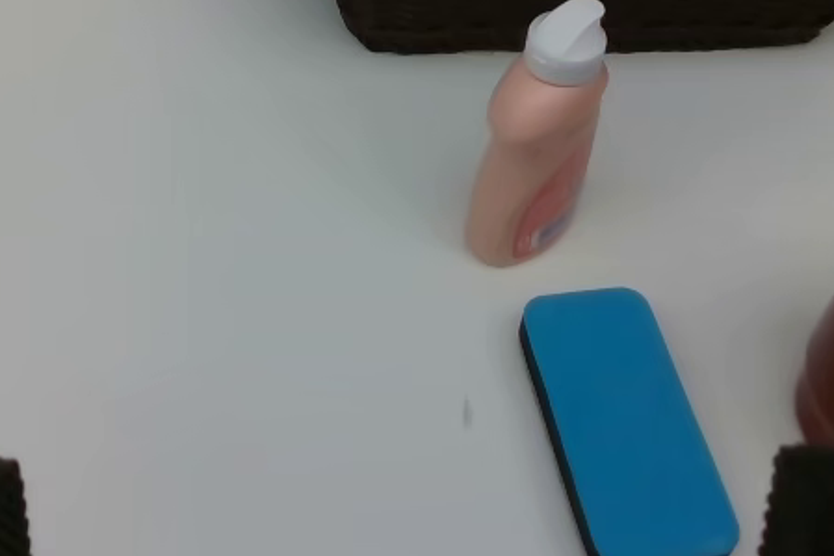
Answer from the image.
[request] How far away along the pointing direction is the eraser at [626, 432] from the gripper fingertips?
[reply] 9.7 in.
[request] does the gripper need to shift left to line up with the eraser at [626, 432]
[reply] No.
